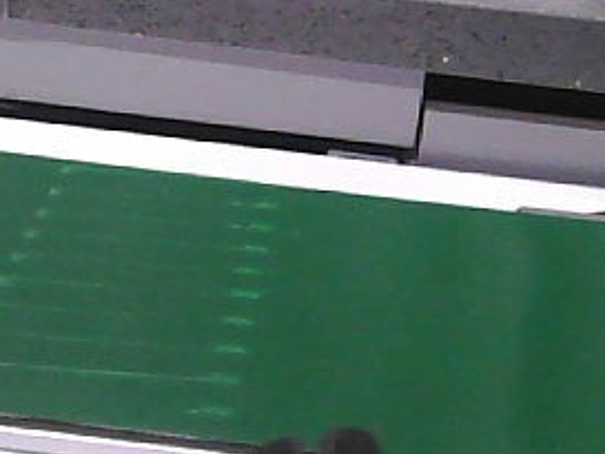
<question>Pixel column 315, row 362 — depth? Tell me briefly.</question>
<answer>Looking through the camera, pixel column 315, row 362 is about 314 mm away.</answer>
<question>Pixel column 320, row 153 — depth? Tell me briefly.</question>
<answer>Looking through the camera, pixel column 320, row 153 is about 616 mm away.</answer>
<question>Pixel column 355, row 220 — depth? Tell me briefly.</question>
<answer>Looking through the camera, pixel column 355, row 220 is about 390 mm away.</answer>
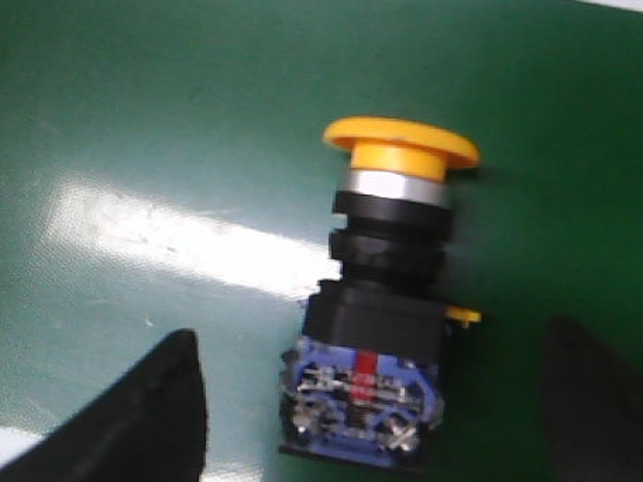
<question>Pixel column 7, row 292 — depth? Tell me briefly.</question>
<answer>Looking through the camera, pixel column 7, row 292 is about 198 mm away.</answer>
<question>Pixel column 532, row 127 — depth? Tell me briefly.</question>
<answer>Looking through the camera, pixel column 532, row 127 is about 185 mm away.</answer>
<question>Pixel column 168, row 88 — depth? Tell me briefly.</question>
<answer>Looking through the camera, pixel column 168, row 88 is about 199 mm away.</answer>
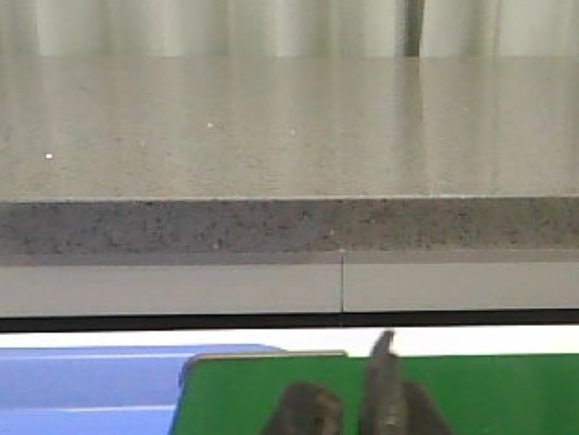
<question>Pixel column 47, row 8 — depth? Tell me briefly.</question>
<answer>Looking through the camera, pixel column 47, row 8 is about 1156 mm away.</answer>
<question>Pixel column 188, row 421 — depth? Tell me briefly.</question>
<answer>Looking through the camera, pixel column 188, row 421 is about 390 mm away.</answer>
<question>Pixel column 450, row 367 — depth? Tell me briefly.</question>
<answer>Looking through the camera, pixel column 450, row 367 is about 424 mm away.</answer>
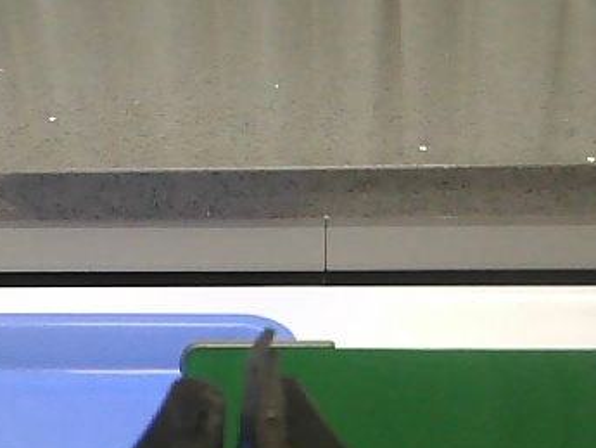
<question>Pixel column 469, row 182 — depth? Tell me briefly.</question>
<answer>Looking through the camera, pixel column 469, row 182 is about 597 mm away.</answer>
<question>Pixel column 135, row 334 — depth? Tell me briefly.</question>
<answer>Looking through the camera, pixel column 135, row 334 is about 524 mm away.</answer>
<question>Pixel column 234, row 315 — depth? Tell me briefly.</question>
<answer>Looking through the camera, pixel column 234, row 315 is about 536 mm away.</answer>
